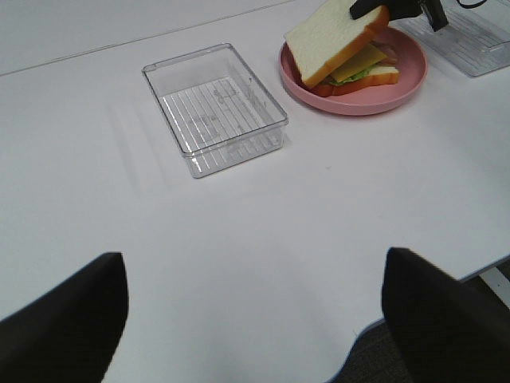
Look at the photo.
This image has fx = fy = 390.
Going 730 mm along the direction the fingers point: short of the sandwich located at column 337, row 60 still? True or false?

false

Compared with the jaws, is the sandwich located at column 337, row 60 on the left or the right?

right

